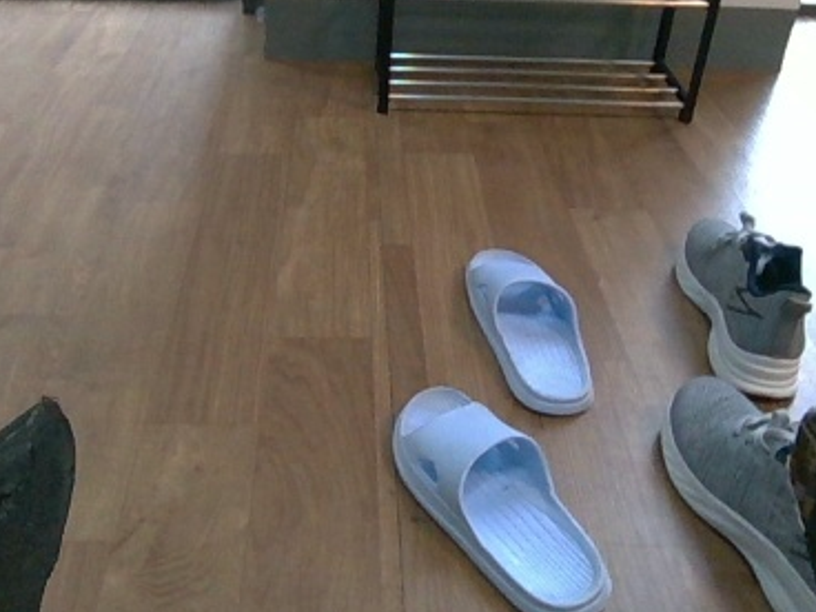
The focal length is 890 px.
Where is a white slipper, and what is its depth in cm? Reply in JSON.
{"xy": [475, 475], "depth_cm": 73.9}
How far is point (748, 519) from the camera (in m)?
0.70
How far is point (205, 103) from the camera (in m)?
1.44
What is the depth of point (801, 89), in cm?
151.9
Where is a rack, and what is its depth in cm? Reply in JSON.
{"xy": [413, 78], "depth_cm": 150.8}
